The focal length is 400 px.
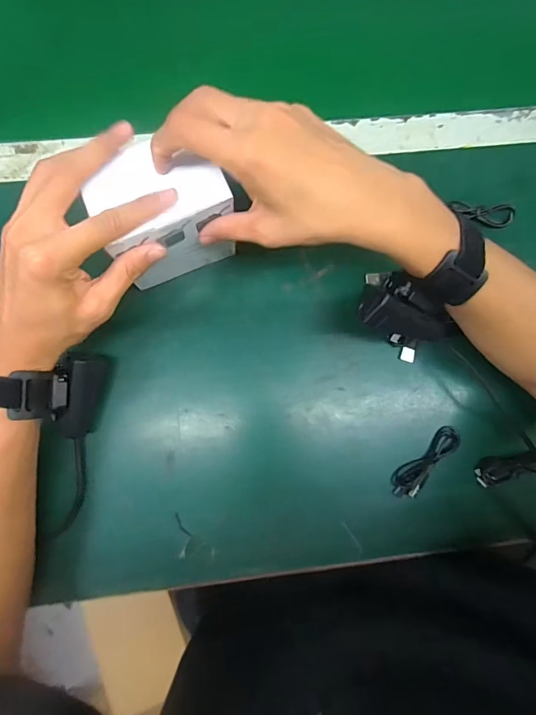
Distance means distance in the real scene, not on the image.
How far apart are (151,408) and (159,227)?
0.552 ft

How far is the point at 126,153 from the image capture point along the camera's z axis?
280 millimetres

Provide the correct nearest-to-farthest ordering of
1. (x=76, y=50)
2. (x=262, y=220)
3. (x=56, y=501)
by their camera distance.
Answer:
1. (x=262, y=220)
2. (x=56, y=501)
3. (x=76, y=50)

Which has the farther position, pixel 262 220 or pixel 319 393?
pixel 319 393

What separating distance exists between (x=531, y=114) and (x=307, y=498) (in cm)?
46.1

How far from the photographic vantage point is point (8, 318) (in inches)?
11.21

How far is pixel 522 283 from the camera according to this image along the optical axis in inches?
11.73

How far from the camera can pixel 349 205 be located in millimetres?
257

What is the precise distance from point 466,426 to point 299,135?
0.980 feet

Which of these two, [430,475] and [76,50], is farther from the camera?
[76,50]

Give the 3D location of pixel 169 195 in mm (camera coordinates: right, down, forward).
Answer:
(-68, -111, 278)

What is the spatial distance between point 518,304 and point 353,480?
0.20 metres

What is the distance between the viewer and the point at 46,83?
2.196ft

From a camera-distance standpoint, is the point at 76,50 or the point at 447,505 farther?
the point at 76,50

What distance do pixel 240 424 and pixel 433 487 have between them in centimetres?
19.1

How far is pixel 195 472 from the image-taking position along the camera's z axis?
1.231 ft

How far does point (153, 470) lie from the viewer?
37.1cm

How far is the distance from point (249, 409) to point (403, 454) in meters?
0.15

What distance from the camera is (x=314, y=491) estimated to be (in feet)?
1.25

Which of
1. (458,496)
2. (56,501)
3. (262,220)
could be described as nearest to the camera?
(262,220)

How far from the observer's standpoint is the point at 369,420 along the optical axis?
0.39m

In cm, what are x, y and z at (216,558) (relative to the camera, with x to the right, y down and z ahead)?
(-4.6, 18.0, 36.3)

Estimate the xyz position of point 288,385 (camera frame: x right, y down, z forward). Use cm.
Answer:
(2.0, 2.7, 39.2)
